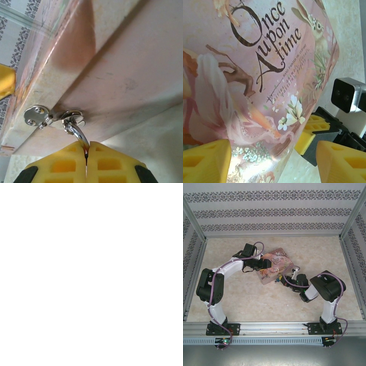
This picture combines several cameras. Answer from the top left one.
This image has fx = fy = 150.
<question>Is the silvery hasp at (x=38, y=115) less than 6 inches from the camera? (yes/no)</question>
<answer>yes</answer>
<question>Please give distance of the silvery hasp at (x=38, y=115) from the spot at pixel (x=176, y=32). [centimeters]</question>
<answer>Roughly 7.5 centimeters.</answer>
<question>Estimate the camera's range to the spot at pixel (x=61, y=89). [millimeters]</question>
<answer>The spot at pixel (x=61, y=89) sits about 70 millimeters away.</answer>
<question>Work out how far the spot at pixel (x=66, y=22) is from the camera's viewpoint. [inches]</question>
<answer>The depth is 1.8 inches.</answer>
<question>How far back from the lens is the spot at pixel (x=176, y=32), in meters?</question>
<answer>Looks like 0.056 meters.</answer>
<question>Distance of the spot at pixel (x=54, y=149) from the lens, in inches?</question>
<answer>6.1 inches or so.</answer>
